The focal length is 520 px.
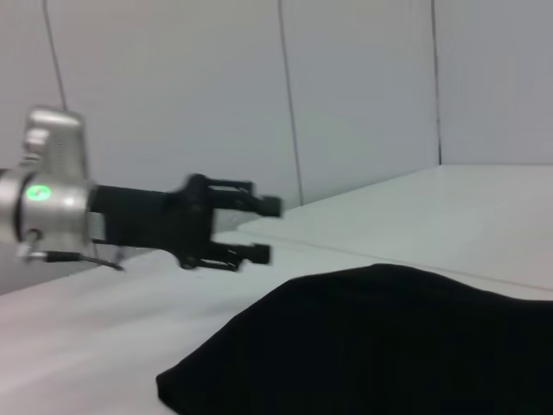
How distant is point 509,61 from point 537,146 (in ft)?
0.589

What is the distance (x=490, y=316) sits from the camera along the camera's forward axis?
0.426m

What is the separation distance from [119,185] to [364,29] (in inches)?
23.10

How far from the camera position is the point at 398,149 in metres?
1.172

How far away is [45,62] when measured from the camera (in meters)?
0.758

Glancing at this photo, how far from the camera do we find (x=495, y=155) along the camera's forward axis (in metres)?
1.137

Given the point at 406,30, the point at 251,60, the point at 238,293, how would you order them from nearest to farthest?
1. the point at 238,293
2. the point at 251,60
3. the point at 406,30

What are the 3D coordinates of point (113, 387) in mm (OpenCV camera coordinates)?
(-134, 143, 422)

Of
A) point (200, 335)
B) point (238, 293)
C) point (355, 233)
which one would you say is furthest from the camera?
point (355, 233)

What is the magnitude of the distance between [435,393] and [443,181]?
2.557ft

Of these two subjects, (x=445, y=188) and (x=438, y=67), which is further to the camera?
(x=438, y=67)

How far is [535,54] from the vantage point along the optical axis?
1.021 meters

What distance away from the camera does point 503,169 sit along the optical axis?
1101 mm

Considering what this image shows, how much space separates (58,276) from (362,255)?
0.462 m

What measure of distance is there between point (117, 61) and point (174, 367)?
1.791ft

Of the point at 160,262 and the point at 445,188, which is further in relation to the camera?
the point at 445,188

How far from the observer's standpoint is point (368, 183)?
1.132m

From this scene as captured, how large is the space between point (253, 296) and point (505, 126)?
779 millimetres

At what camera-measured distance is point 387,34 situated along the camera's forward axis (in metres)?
1.108

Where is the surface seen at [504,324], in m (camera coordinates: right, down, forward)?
(0.173, 0.090, 0.412)

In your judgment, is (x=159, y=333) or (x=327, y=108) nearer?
(x=159, y=333)

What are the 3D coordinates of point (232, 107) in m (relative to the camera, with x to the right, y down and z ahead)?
(-0.087, -0.179, 0.929)

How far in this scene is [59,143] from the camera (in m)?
0.502
